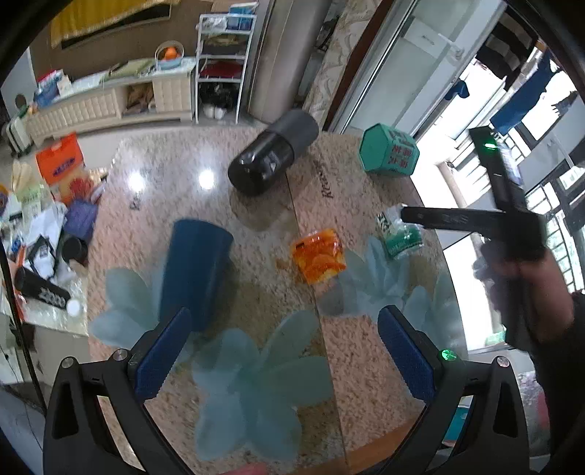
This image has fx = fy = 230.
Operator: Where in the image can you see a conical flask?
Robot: The camera can't see the conical flask from here.
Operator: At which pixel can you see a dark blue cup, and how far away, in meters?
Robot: [195, 266], 0.219 m
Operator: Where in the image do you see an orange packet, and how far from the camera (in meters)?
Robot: [318, 255], 0.266 m
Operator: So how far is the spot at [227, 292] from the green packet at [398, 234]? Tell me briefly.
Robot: About 0.272 m.
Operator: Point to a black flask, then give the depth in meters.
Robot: [274, 156], 0.307 m
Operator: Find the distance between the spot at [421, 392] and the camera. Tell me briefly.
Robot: Somewhere near 0.060 m.
